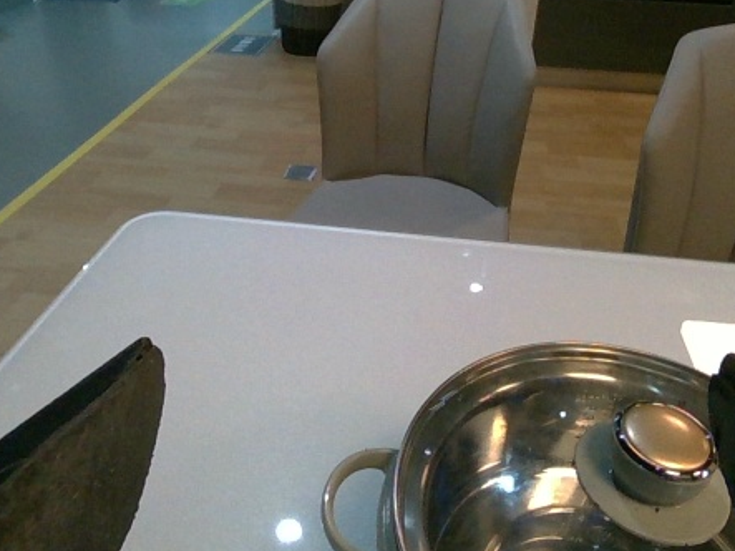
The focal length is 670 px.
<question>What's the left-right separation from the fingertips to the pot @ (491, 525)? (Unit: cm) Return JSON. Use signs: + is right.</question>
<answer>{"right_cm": 6.6}</answer>
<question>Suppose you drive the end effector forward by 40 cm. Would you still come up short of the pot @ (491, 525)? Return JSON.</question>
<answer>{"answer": false}</answer>
